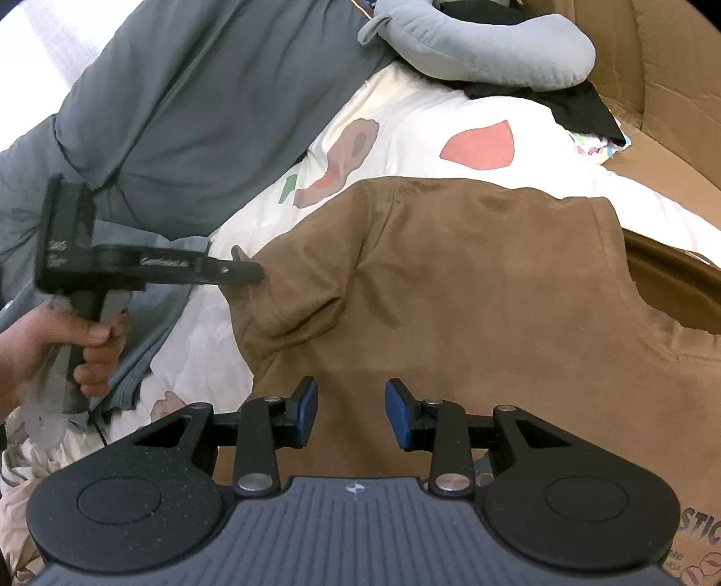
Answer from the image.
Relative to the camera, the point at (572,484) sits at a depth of 51 mm.
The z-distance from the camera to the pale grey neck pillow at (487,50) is 254 mm.
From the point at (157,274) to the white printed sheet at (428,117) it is 300 mm.
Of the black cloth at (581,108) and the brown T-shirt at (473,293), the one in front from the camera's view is the brown T-shirt.
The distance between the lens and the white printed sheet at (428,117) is 313 mm.
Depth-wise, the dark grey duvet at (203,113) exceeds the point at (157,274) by 181 mm.
